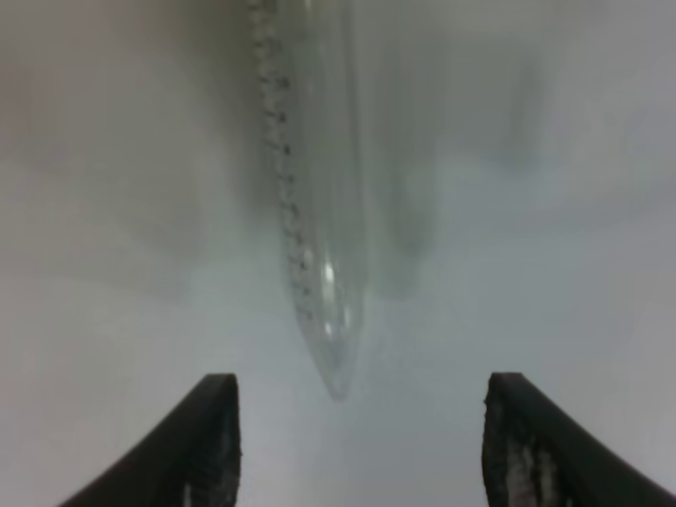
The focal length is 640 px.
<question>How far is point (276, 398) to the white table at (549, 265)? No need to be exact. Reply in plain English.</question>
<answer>From point (276, 398) to the white table at (549, 265) it is 77 millimeters.</answer>
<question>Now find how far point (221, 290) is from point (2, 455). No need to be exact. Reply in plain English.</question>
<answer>Between point (2, 455) and point (221, 290), the distance is 76 millimeters.</answer>
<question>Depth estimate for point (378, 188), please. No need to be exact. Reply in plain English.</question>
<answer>The distance between the lens and point (378, 188) is 146 millimeters.</answer>
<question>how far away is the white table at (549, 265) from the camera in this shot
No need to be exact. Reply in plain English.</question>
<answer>Along the camera's viewing axis, the white table at (549, 265) is 157 millimeters out.</answer>
